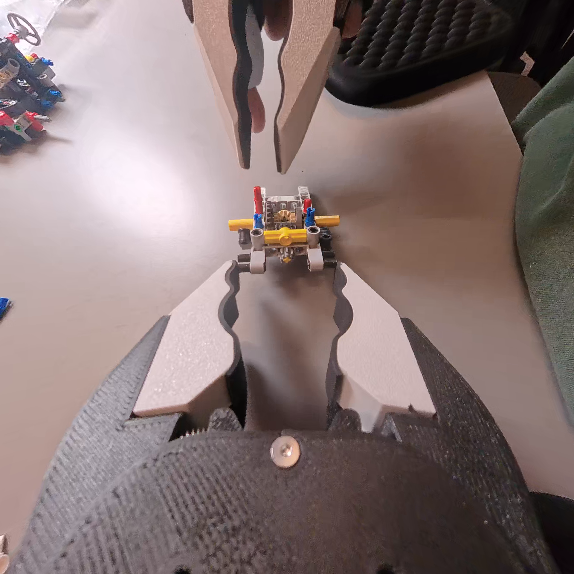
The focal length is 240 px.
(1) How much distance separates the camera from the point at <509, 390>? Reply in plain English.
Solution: The z-distance from the camera to the point at <509, 390> is 0.133 m.
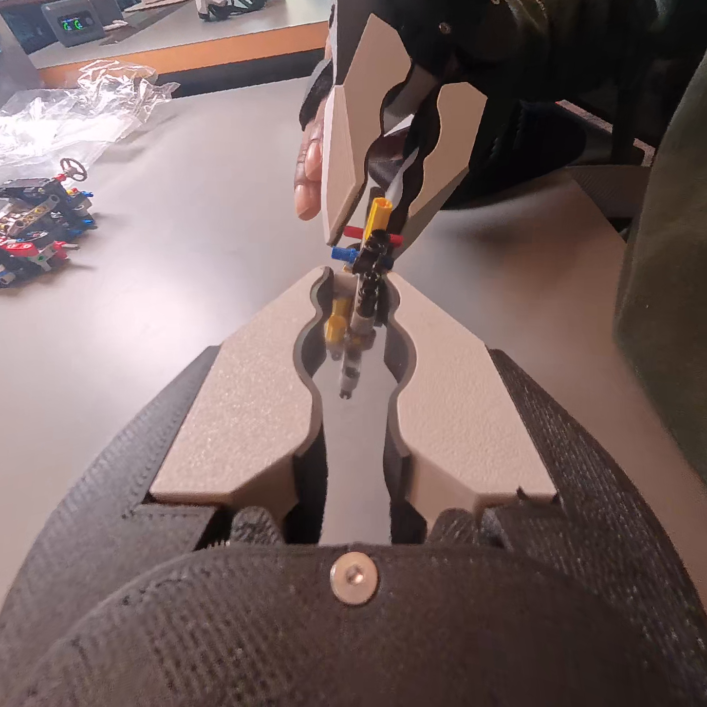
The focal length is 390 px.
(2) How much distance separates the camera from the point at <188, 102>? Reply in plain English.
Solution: The z-distance from the camera to the point at <188, 102> is 0.556 m.
